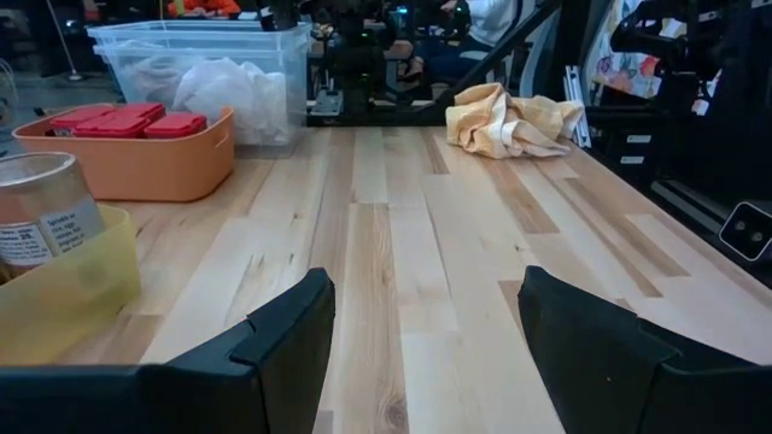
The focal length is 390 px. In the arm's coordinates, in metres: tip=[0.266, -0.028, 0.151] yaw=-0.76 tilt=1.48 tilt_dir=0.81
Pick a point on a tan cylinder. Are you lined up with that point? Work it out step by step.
Tan cylinder: at (50, 211)
Where the gripper would land if lowered vertically: below the image
Offset right in the image ≈ -0.225 m
Offset up in the image ≈ 0.132 m
Image right, in the arm's axes = (cos(yaw), sin(yaw)) = (cos(-0.76), sin(-0.76)) = (0.725, -0.689)
Image up, in the arm's axes = (-sin(yaw), cos(yaw)) = (0.689, 0.725)
Move = offset right · image right + offset up · image up = -0.225 · (0.725, -0.689) + 0.132 · (0.689, 0.725) = (-0.072, 0.251) m
Target = tip + move = (0.266, -0.028) + (-0.072, 0.251) = (0.194, 0.223) m
Length of the move = √((-0.072)² + 0.251²) = 0.261 m
Lined up (within 0.02 m)? 0.261 ≥ 0.02, so no
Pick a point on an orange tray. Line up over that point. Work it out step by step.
Orange tray: at (138, 169)
Where the gripper would land if lowered vertically: below the image
Offset right in the image ≈ -0.283 m
Offset up in the image ≈ 0.312 m
Image right, in the arm's axes = (cos(yaw), sin(yaw)) = (cos(-0.76), sin(-0.76)) = (0.725, -0.689)
Image up, in the arm's axes = (-sin(yaw), cos(yaw)) = (0.689, 0.725)
Move = offset right · image right + offset up · image up = -0.283 · (0.725, -0.689) + 0.312 · (0.689, 0.725) = (0.010, 0.421) m
Target = tip + move = (0.266, -0.028) + (0.010, 0.421) = (0.276, 0.393) m
Length of the move = √(0.010² + 0.421²) = 0.421 m
Lined up already (within 0.02 m)? 0.421 ≥ 0.02, so no
